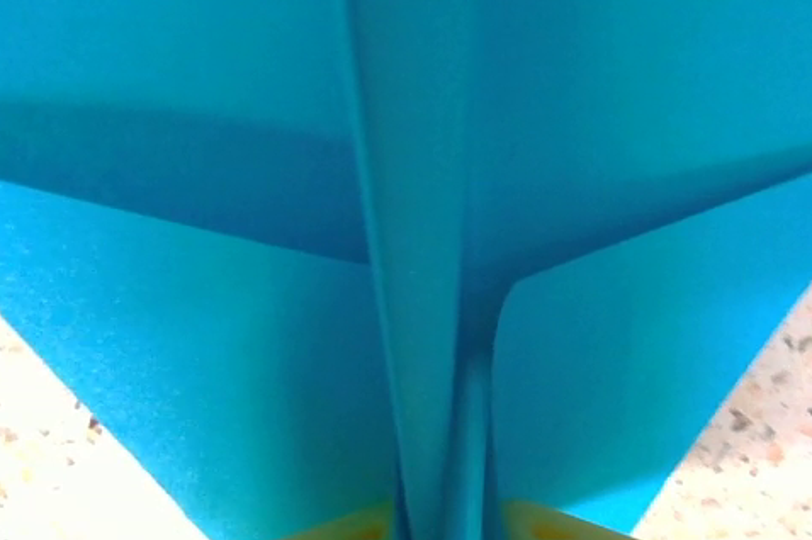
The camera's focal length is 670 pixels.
Operator: Determine, in the wrist camera frame, whether the TCP must shift up or down to point straight at the wings at pixel (665,124).
Robot: up
Operator: gripper has to go right for the wings at pixel (665,124)?
Robot: yes
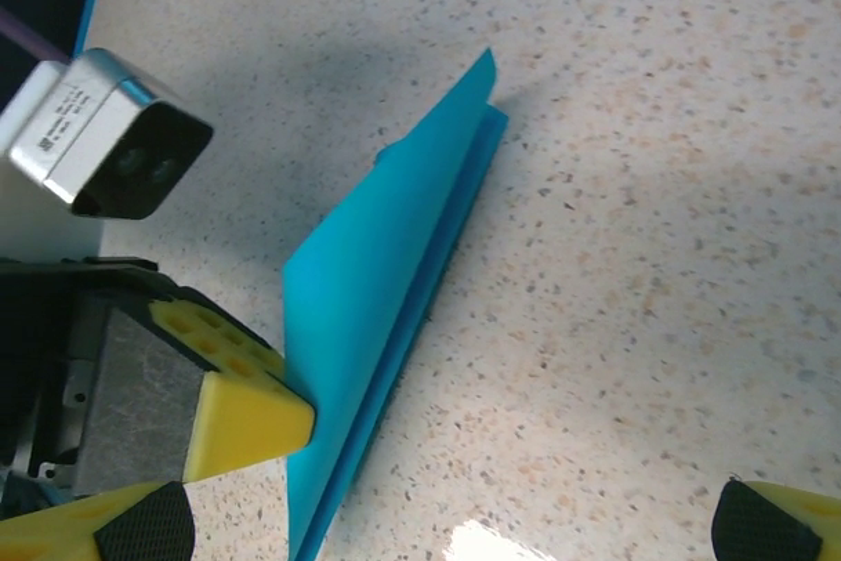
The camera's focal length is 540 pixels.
Operator: gripper has to go right for the paper at pixel (380,296)?
Robot: no
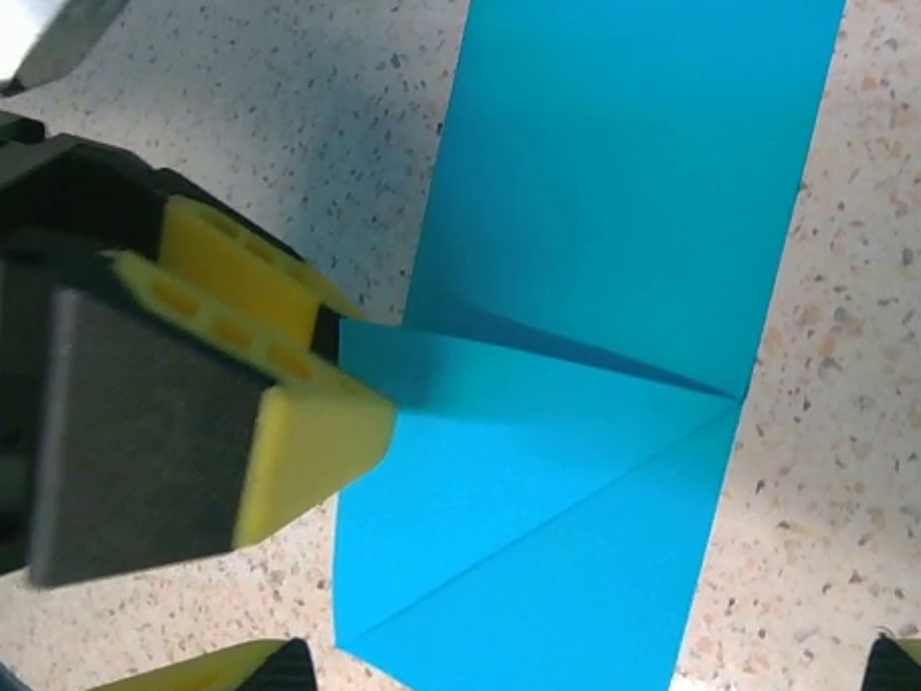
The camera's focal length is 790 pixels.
Operator: gripper has to go right for the sheet at pixel (637,156)?
Robot: yes
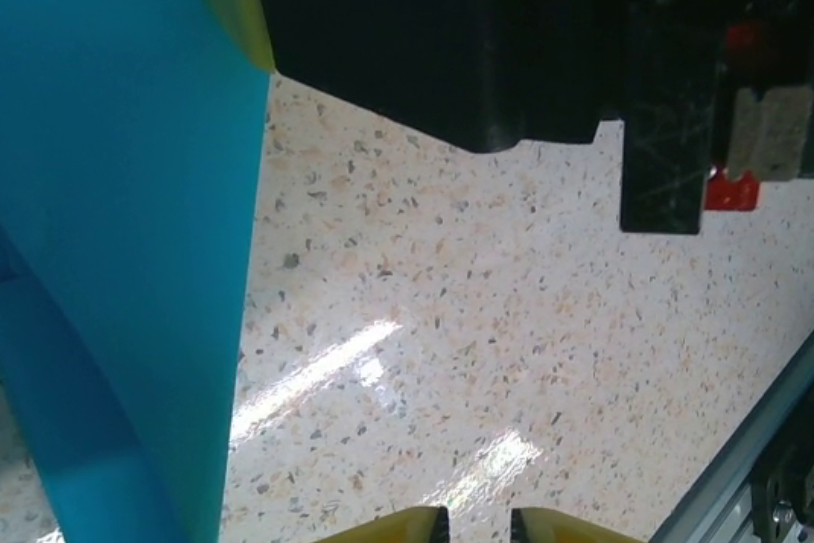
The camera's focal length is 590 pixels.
Operator: gripper has to go right for the cyan paper at pixel (108,259)?
Robot: no
